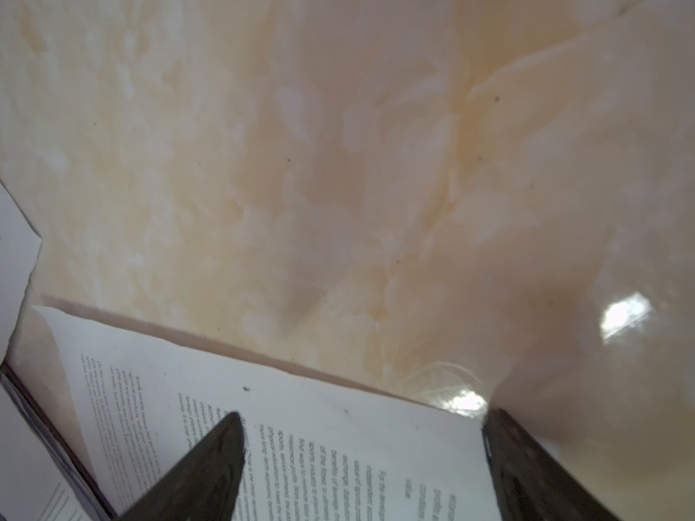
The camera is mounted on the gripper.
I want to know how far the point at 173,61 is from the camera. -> Approximately 11.5 centimeters.
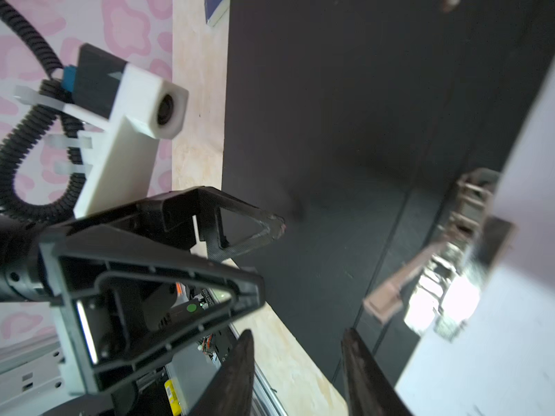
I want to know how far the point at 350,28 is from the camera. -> Approximately 14.9 centimeters.
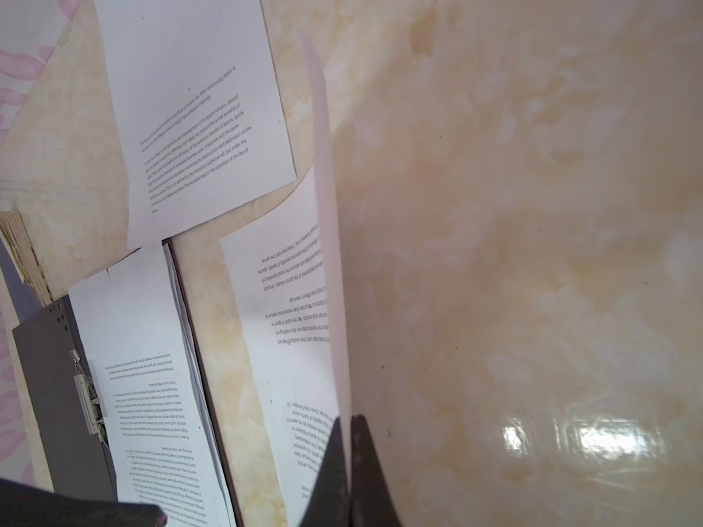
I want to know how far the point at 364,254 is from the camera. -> Approximately 18.2 centimeters.
